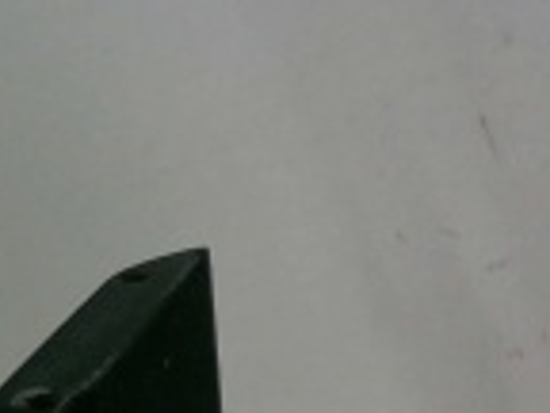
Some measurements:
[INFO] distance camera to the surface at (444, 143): 25.3 cm
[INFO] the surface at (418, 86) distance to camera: 25.6 cm
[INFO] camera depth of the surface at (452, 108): 25.4 cm
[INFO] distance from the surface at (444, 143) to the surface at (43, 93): 12.2 cm
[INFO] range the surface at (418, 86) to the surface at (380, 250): 5.2 cm
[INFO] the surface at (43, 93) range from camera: 26.7 cm
